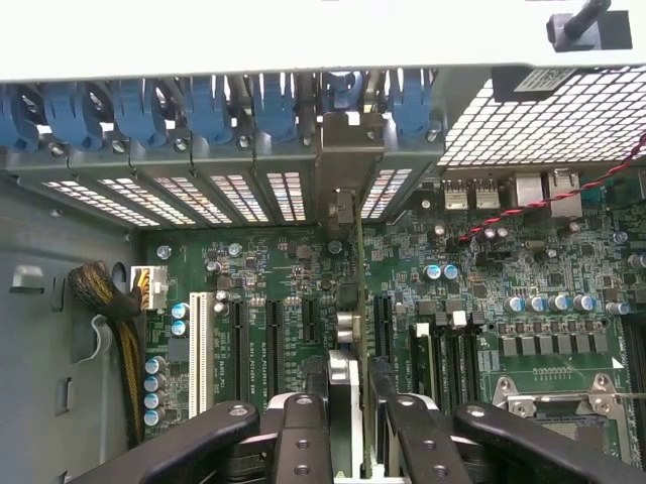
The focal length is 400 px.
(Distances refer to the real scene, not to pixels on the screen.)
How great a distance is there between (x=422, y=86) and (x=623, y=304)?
0.193 metres

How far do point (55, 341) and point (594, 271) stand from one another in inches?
11.05

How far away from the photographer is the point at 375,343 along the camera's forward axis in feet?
0.733

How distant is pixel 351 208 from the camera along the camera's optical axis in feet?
0.541

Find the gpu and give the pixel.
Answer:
(356, 304)

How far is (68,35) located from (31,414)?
135mm

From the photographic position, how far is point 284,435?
8.8 cm

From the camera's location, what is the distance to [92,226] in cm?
19.0

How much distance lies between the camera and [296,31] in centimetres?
8.8

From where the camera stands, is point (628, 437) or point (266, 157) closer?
point (266, 157)

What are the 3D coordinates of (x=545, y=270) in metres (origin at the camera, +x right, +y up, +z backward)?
(0.132, -0.014, -0.233)

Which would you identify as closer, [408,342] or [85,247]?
[85,247]

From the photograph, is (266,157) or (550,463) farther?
(266,157)

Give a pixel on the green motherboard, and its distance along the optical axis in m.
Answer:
(505,272), 0.232 m

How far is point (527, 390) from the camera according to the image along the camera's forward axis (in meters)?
0.222

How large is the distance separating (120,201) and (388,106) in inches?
4.71

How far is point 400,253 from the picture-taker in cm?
23.4

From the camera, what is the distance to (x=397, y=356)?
0.737 feet

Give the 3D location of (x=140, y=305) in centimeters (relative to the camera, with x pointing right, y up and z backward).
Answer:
(-8.6, -2.8, -18.8)
